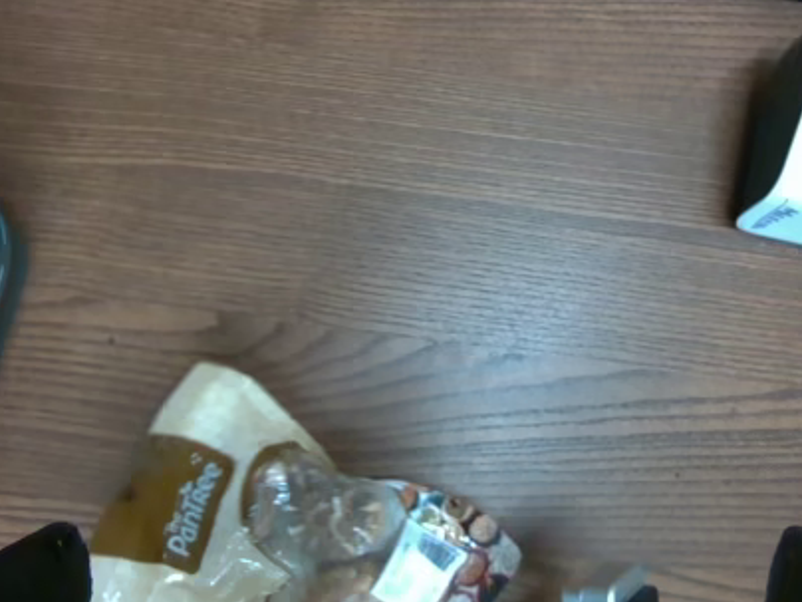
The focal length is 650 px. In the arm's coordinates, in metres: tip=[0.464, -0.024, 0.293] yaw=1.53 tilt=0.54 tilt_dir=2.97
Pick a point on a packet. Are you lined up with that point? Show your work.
Packet: at (304, 561)
Going straight down, the gripper lands at: (378, 428)
Offset right in the picture ≈ -0.041 m
Offset up in the picture ≈ -0.074 m
Picture right, in the arm's axes = (cos(yaw), sin(yaw)) = (cos(1.53), sin(1.53)) = (0.041, 0.999)
Picture up, in the arm's axes = (-sin(yaw), cos(yaw)) = (-0.999, 0.041)
Move = offset right × picture right + offset up × picture up = -0.041 × (0.041, 0.999) + (-0.074) × (-0.999, 0.041) = (0.072, -0.044) m
New position = tip + move = (0.464, -0.024) + (0.072, -0.044) = (0.536, -0.068) m
Length of the move = √(0.072² + (-0.044)²) = 0.084 m
Lined up (within 0.02 m)? 0.084 ≥ 0.02, so no
